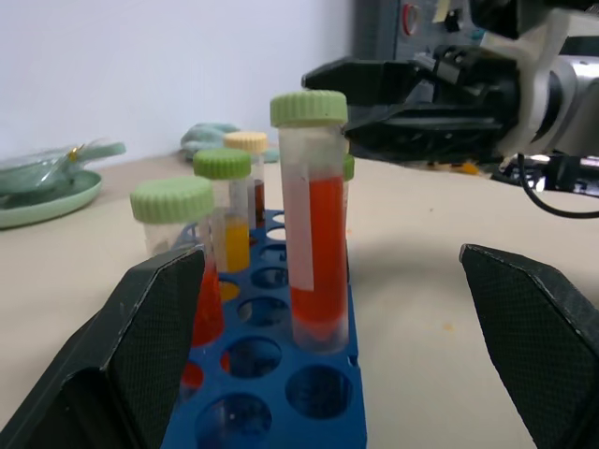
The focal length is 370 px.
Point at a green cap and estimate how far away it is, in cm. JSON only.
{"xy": [175, 200], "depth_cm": 14.3}
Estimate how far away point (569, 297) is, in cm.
6.7
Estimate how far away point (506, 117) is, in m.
0.195
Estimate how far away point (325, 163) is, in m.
0.155
